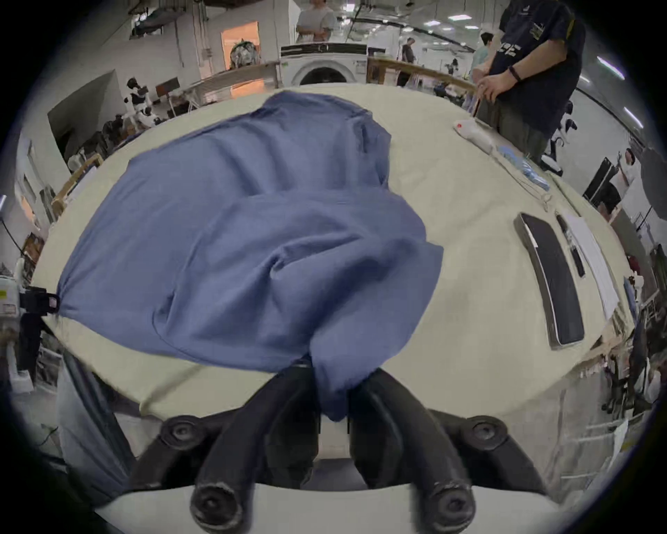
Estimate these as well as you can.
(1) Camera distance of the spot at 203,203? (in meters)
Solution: 0.172m.
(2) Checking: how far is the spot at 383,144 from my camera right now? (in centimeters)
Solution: 23.0cm.
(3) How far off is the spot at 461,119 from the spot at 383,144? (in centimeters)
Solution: 49.8cm.
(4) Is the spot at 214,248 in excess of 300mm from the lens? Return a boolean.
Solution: False
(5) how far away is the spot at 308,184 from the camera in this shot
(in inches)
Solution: 6.8in.
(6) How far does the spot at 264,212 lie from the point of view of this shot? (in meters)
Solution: 0.158m.
